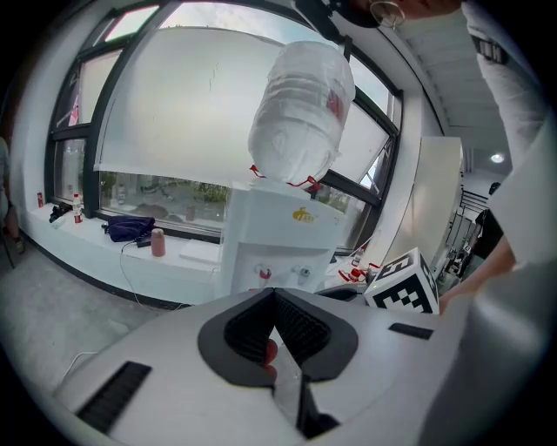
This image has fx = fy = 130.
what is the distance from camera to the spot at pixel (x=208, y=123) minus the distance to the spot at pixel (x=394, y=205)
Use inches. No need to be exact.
-16
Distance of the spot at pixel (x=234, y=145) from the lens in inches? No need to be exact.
29
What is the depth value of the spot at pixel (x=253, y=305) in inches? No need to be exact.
3
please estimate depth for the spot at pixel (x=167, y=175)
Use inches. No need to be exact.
27
